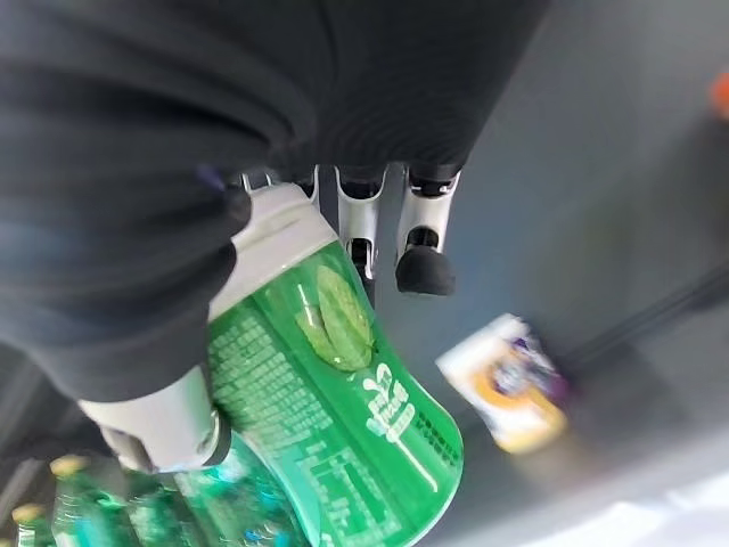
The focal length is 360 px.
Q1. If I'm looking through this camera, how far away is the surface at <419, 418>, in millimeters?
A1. 100

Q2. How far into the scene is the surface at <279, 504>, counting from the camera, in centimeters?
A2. 13.3

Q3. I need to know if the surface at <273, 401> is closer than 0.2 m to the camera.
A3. Yep

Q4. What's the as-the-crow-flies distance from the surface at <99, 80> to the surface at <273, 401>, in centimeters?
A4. 7.0

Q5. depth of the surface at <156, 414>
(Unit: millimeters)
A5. 70

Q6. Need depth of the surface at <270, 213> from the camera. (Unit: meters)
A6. 0.087

